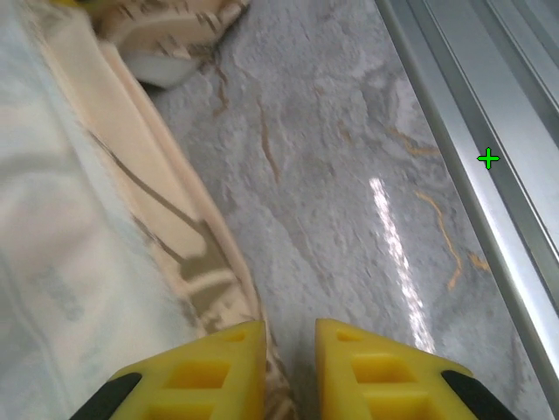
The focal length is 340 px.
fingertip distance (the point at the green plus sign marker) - 10.0 cm
